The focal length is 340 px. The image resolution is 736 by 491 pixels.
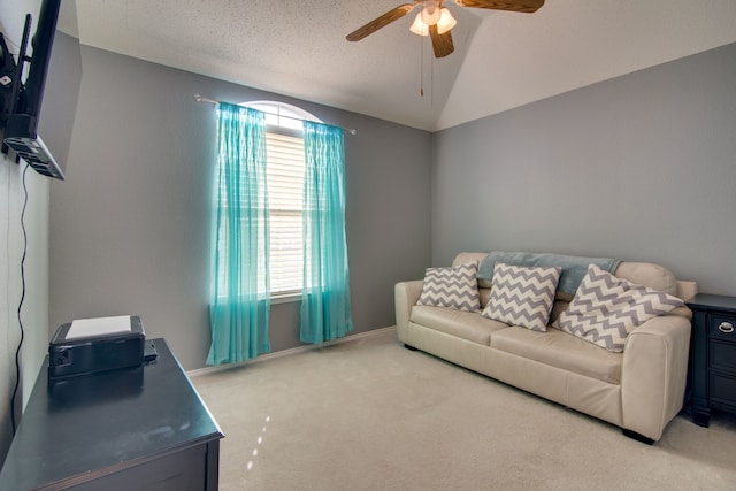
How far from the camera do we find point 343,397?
8.16ft

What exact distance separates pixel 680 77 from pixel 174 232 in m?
4.09

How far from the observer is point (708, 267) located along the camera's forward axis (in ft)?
8.11

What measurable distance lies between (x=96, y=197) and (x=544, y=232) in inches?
152

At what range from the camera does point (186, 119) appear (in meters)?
2.77

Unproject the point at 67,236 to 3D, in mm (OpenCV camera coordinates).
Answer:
(-2067, -63, 2344)

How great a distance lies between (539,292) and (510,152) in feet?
5.43

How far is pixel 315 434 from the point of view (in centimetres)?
204

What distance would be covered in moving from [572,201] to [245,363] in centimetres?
338

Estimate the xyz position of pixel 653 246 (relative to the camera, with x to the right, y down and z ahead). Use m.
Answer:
(2.29, 0.01, 2.73)

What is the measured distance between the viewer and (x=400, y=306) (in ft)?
11.6

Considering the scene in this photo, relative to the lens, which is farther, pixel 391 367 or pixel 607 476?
pixel 391 367

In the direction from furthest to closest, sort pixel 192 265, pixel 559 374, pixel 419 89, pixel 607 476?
1. pixel 419 89
2. pixel 192 265
3. pixel 559 374
4. pixel 607 476

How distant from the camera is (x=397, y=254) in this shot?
418 cm

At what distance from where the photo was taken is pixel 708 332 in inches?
83.4

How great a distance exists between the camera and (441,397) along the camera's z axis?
2.48 m

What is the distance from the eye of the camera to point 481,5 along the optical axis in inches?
70.3

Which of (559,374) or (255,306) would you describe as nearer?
(559,374)

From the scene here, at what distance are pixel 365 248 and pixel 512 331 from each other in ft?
5.90

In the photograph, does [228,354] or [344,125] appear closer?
[228,354]

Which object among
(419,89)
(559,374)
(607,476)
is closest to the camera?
(607,476)

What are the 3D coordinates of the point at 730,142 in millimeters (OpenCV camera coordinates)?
(2540, -724, 2387)

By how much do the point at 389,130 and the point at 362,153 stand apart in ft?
1.68
